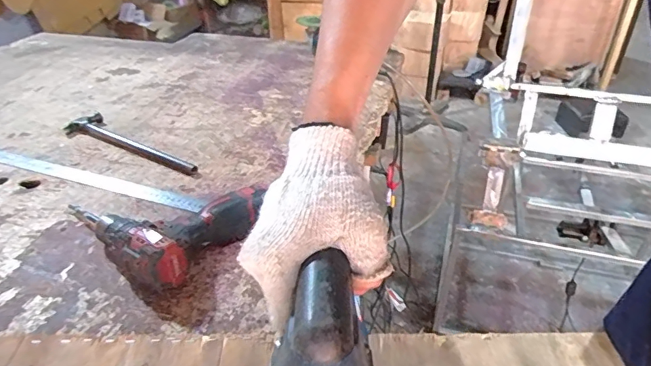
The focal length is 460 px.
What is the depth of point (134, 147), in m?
0.807
